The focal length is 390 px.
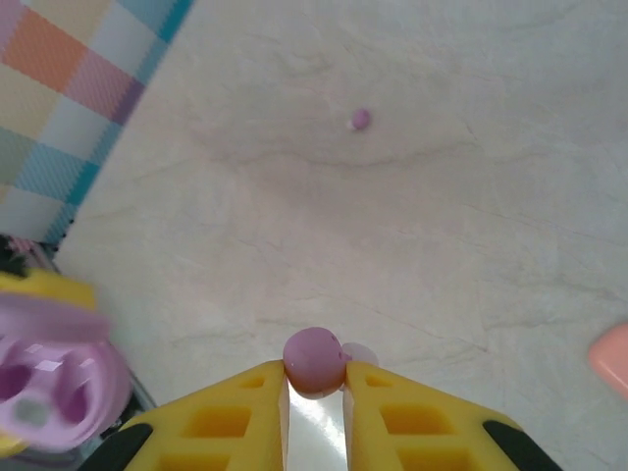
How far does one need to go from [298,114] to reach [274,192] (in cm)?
10.2

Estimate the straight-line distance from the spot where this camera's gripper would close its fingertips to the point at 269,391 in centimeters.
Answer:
2.1

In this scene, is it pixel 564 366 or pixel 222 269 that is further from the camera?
pixel 222 269

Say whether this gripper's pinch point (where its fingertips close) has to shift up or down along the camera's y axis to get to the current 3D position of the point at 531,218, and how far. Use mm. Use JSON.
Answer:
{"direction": "up", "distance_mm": 51}

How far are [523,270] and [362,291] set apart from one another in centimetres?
14.2

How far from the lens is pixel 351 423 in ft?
0.24

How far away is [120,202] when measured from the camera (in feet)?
1.98

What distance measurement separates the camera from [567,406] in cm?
28.3

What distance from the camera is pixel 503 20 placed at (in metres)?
0.37

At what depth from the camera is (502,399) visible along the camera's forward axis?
30.3cm

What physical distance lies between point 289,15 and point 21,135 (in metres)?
0.47

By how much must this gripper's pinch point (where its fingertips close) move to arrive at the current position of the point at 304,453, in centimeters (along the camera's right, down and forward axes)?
(-0.6, 17.5, 27.7)

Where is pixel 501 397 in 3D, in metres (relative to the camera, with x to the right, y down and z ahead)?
(0.153, 0.128, 0.304)

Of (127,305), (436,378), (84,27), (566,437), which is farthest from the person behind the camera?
(84,27)

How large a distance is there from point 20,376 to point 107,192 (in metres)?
0.54

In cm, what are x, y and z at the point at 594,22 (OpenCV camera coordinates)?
(24.8, -18.7, 33.4)

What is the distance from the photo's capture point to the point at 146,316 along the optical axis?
517 mm

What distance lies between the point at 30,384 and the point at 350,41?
17.80 inches

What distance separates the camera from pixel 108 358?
0.467ft

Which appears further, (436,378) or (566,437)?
(436,378)

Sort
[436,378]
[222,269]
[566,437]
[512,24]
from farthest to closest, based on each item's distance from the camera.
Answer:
1. [222,269]
2. [512,24]
3. [436,378]
4. [566,437]

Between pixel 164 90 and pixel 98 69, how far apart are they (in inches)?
5.39

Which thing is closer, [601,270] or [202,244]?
[601,270]

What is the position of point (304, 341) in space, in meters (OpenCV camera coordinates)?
(-0.001, 0.024, 0.087)

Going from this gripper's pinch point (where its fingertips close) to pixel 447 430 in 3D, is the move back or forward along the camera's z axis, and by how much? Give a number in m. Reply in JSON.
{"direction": "back", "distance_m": 0.029}

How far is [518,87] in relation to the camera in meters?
0.35

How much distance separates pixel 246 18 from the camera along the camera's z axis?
0.56 metres
